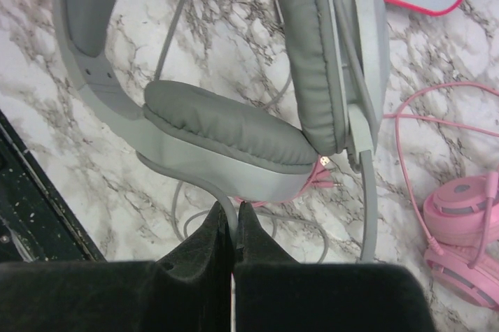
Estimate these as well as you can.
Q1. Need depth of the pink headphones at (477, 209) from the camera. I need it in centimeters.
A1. roughly 33.5 centimeters

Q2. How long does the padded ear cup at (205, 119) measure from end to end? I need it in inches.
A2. roughly 4.1 inches

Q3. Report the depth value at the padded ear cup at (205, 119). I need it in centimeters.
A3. roughly 15.4 centimeters

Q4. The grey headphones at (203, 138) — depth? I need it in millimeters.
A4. roughly 158 millimeters

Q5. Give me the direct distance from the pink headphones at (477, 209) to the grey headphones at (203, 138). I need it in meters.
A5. roughly 0.337 meters

